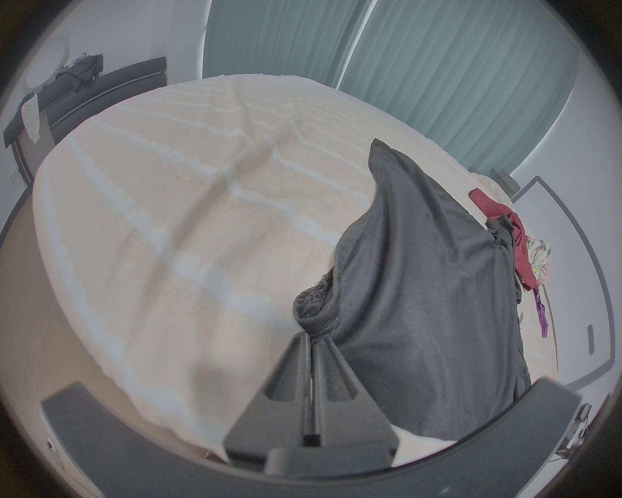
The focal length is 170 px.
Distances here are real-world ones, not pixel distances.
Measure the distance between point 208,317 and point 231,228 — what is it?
0.204ft

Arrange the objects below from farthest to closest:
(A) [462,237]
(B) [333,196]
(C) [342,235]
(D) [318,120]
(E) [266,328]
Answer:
(D) [318,120] → (A) [462,237] → (B) [333,196] → (C) [342,235] → (E) [266,328]

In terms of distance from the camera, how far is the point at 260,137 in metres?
0.19

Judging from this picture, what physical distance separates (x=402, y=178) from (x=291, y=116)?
0.23m

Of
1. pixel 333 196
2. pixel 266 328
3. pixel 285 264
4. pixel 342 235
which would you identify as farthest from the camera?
pixel 333 196

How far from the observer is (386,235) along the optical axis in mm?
151

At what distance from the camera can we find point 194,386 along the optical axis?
0.06 meters

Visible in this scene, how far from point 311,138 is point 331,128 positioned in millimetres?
99

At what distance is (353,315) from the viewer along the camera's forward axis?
10.2 cm

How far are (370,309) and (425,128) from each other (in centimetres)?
169.0

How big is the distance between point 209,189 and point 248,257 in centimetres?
7.4

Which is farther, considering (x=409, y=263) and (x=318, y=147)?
(x=318, y=147)

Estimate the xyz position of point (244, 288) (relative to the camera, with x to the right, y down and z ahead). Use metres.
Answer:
(-0.040, 0.024, 0.096)

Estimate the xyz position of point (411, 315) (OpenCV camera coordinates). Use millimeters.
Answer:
(78, 51, 112)

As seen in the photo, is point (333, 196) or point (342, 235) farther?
point (333, 196)

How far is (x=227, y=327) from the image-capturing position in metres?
0.08

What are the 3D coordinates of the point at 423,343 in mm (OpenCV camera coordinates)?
(86, 72, 102)

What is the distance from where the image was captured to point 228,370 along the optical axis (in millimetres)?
71

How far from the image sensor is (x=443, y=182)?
1.183 ft

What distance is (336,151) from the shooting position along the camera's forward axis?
233mm

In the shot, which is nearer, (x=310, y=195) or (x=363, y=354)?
(x=363, y=354)

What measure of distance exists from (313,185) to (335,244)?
7.2 centimetres

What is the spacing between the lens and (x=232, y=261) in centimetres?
10.2
